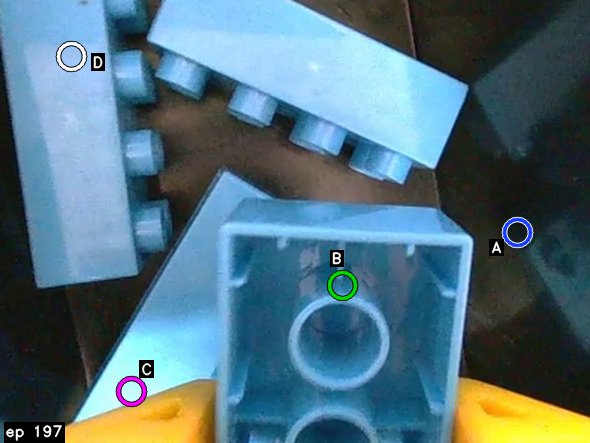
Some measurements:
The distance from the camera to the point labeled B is 82 millimeters.
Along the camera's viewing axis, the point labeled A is 117 millimeters out.
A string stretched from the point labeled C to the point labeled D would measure 65 millimeters.
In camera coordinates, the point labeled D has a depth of 110 millimeters.
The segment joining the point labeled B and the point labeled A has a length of 53 millimeters.
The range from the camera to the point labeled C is 118 millimeters.
